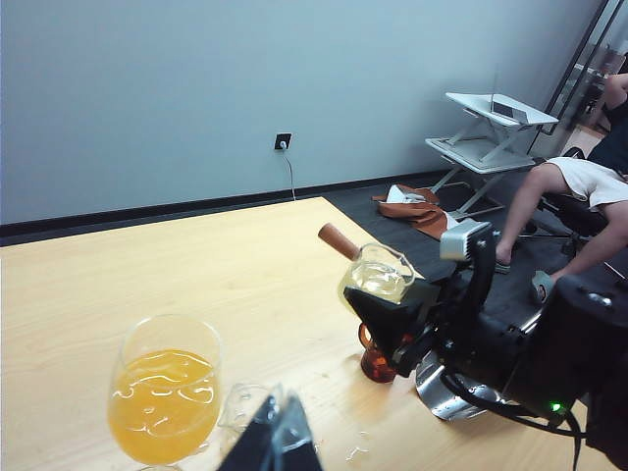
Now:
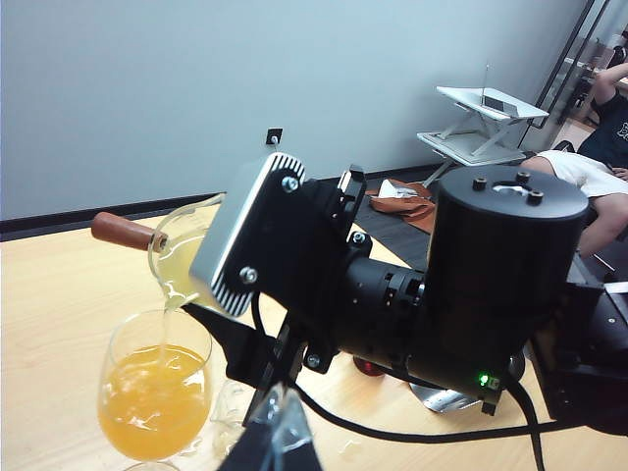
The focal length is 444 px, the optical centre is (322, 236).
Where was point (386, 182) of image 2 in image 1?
[394, 187]
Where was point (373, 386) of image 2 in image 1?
[381, 392]
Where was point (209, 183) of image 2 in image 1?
[218, 188]
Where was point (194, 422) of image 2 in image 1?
[203, 427]
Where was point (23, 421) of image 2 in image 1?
[32, 424]
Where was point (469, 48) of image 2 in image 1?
[478, 54]
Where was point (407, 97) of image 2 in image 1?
[416, 103]
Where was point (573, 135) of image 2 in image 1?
[583, 142]
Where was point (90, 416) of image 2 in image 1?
[99, 419]
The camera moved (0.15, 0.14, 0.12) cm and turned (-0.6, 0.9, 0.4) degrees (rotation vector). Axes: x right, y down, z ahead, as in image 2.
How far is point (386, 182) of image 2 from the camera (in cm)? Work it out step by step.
In image 1: (394, 187)
Lens distortion: small
Without the rotation = (394, 187) rotated by (0.6, -0.9, -0.4) degrees = (387, 182)
Parallax in x = 387 - 386 = 1 px, too small to triangulate
Depth by eye ~ 306.3 cm
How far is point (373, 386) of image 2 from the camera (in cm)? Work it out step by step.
In image 1: (381, 392)
Lens distortion: small
Without the rotation = (381, 392) rotated by (0.6, -0.9, -0.4) degrees = (375, 386)
Parallax in x = 375 - 373 = 2 px, too small to triangulate
Depth by eye ~ 57.1 cm
